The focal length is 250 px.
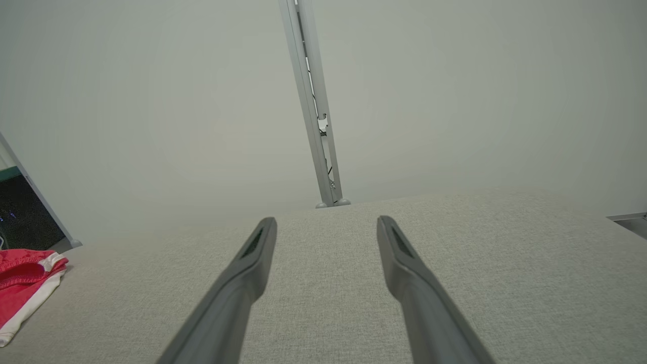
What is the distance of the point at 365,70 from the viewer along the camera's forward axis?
0.622 m

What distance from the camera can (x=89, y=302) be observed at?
335 millimetres

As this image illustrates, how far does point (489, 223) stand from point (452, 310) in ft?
1.102

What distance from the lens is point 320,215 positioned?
45.3cm

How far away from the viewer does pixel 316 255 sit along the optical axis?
336 millimetres

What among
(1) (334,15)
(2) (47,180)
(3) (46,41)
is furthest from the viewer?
(2) (47,180)

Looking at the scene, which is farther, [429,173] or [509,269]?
[429,173]

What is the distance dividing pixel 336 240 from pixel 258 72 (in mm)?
510

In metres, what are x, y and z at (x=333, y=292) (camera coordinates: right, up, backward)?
(0.012, -0.098, -0.271)

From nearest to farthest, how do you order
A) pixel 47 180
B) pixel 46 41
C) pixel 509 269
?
pixel 509 269
pixel 46 41
pixel 47 180

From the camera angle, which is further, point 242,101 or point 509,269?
point 242,101

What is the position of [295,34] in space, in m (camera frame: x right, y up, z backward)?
(-0.065, 0.406, -0.596)

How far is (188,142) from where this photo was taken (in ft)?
2.391

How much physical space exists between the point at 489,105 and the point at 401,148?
24.1cm

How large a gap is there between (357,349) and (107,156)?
0.933 m

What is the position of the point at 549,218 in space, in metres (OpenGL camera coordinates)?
(0.310, -0.022, -0.330)

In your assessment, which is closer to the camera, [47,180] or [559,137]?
[559,137]

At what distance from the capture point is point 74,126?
0.724 m

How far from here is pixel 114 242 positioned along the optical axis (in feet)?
1.724

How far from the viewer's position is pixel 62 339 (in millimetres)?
280

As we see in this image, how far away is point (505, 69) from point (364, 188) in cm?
46.1

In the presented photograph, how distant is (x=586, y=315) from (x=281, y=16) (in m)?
0.730

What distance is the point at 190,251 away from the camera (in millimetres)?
414
